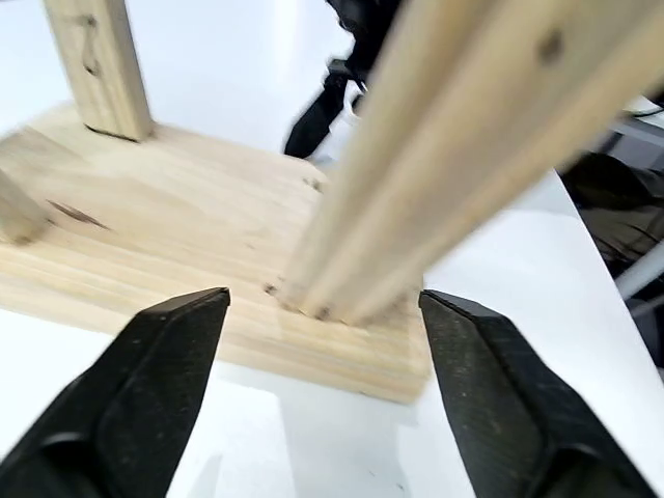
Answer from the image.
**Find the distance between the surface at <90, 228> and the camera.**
5.7 inches

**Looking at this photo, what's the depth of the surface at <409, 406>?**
5.6 inches

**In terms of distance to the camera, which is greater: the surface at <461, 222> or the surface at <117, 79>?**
the surface at <117, 79>

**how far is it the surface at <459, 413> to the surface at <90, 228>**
6.6 inches

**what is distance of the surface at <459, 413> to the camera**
2.9 inches

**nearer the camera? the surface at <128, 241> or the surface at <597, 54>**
the surface at <597, 54>

